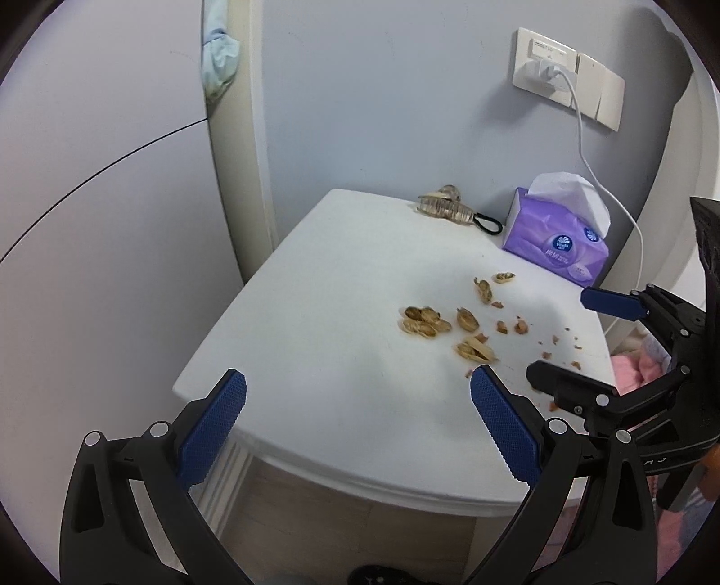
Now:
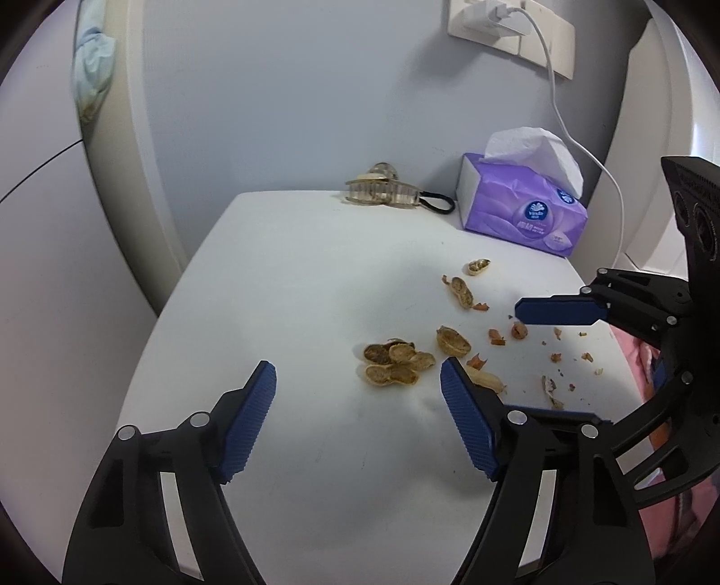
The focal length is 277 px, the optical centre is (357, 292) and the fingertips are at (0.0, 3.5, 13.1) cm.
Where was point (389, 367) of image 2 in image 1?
[419, 323]
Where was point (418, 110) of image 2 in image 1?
[483, 147]
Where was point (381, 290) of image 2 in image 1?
[427, 277]
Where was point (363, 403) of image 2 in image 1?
[396, 340]
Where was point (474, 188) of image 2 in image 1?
[515, 217]
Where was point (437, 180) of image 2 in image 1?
[492, 206]
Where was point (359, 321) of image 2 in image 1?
[406, 293]
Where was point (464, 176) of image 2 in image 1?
[513, 206]
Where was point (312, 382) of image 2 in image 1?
[366, 321]
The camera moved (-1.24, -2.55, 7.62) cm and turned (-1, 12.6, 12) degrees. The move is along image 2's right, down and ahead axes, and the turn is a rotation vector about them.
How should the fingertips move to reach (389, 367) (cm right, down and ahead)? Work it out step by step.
Match in image 1: (419, 323)
Lens distortion: small
With the camera's turn undone = (419, 323) rotated by (1, -12.6, -12) degrees = (362, 310)
Disparity in y = 310 - 367 = -57 px
Pixels from centre = 310 - 292 = 18 px
Depth = (focal length × move down - pixels from centre × move ahead) / disparity = (277 × (-2.55) - 18 × 7.62) / (-57) = (-706.35 - 137.16) / (-57) = -843.51 / (-57) = 14.8 cm
Right of the camera = (x - centre x) × depth / focal length = (389 - 357) × 14.8 / 277 = 1.7 cm
Down from the camera = (y - centre y) × depth / focal length = (367 - 292) × 14.8 / 277 = 4.0 cm
From the fingertips = (right, down, depth) - fingertips = (1.7, 4.0, 14.8) - (0.0, 3.5, 13.1) = (1.7, 0.5, 1.7) cm
Would closing now pinch that exact spot? no
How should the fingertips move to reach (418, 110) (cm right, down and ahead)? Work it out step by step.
Match in image 1: (483, 147)
Lens distortion: too large to triangulate
Depth ≈ 24.3 cm
Right of the camera ≈ 6.5 cm
Down from the camera ≈ -19.4 cm
From the fingertips = (right, down, depth) - fingertips = (6.5, -19.4, 24.3) - (0.0, 3.5, 13.1) = (6.5, -22.9, 11.2) cm
Would closing now pinch that exact spot? no
